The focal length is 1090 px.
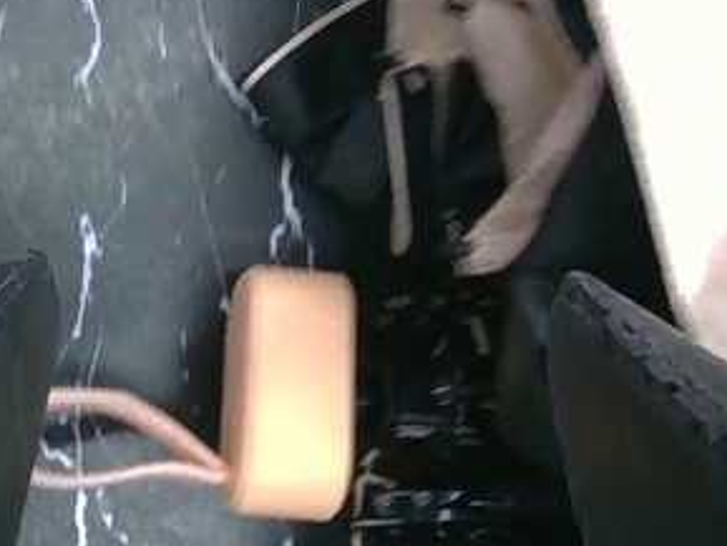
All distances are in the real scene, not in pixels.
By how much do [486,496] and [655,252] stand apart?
0.09 metres

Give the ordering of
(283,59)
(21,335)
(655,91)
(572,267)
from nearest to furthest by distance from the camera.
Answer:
(21,335) → (655,91) → (572,267) → (283,59)

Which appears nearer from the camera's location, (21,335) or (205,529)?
(21,335)

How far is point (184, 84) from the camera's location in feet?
0.83

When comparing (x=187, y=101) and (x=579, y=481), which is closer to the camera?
(x=579, y=481)

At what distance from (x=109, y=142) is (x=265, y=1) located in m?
0.05

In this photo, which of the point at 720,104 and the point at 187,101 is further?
the point at 187,101

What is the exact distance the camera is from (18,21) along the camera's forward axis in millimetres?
236

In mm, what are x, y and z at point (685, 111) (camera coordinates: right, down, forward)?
(48, -24, 163)

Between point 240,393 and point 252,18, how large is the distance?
3.55 inches

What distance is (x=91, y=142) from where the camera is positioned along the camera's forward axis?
0.803ft

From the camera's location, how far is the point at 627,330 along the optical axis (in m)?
0.12

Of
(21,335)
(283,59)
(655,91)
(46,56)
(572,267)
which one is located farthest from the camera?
(283,59)

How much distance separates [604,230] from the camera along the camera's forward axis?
0.642 ft

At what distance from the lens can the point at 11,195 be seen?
0.782ft

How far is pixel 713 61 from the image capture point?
165 millimetres

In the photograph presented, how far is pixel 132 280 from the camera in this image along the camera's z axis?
9.85 inches

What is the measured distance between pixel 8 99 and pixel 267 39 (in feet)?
0.21

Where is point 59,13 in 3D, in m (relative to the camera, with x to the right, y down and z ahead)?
(-0.069, -0.059, 0.240)

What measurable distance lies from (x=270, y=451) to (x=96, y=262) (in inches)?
2.35

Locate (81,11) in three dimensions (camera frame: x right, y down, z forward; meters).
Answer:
(-0.065, -0.060, 0.242)

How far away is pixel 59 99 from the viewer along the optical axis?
0.792 ft

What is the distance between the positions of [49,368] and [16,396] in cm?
1.7
